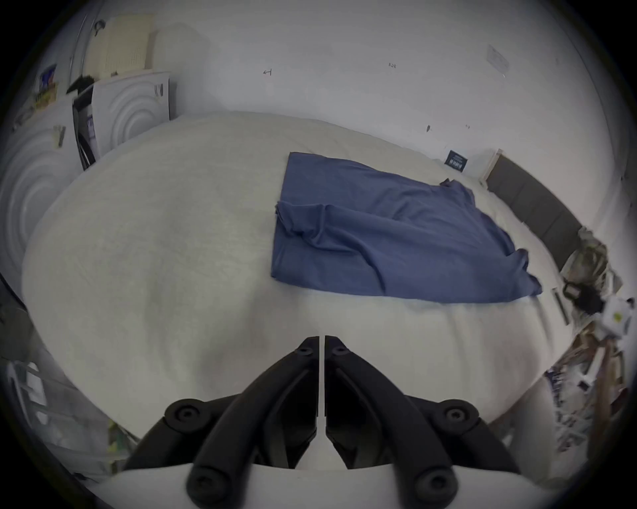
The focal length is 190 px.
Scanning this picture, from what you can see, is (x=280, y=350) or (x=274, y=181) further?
(x=274, y=181)

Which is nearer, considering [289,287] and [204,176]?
[289,287]

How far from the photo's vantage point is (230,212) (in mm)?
224

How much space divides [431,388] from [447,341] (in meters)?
0.062

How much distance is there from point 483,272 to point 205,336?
418mm

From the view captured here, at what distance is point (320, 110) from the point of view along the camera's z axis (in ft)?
2.813

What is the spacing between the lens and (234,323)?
14.2 cm

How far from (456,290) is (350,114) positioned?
106.6 centimetres

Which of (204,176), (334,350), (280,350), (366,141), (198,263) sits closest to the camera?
(334,350)

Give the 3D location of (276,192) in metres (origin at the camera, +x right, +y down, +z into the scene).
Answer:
(-0.064, -0.095, 0.272)

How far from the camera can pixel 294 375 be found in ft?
0.223

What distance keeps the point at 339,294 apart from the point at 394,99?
1.157 meters

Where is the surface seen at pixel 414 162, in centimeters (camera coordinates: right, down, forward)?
(39.4, -38.1, 65.1)

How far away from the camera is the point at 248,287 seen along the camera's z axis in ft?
0.546

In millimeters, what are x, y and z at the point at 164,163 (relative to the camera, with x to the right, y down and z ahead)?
(-330, -196, 284)

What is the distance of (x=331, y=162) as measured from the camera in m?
0.377

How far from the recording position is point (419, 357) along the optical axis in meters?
0.153

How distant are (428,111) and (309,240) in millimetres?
1205

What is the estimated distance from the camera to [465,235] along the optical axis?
0.323 metres

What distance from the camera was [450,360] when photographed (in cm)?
15.3

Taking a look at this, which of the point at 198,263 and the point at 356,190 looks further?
the point at 356,190

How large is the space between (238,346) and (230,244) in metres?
0.109

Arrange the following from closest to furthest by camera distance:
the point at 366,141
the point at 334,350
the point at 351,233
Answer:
1. the point at 334,350
2. the point at 351,233
3. the point at 366,141
